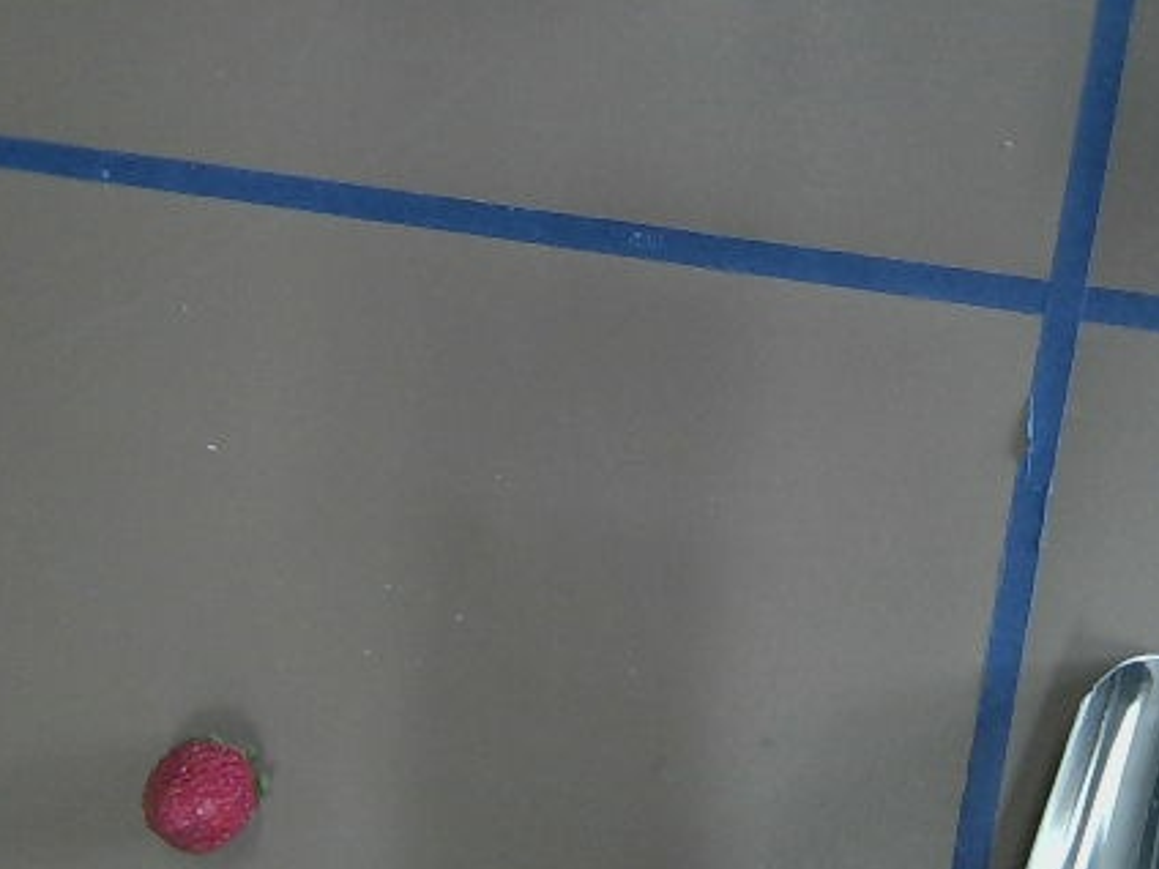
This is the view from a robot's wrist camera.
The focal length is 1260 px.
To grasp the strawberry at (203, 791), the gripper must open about 3.0 centimeters.
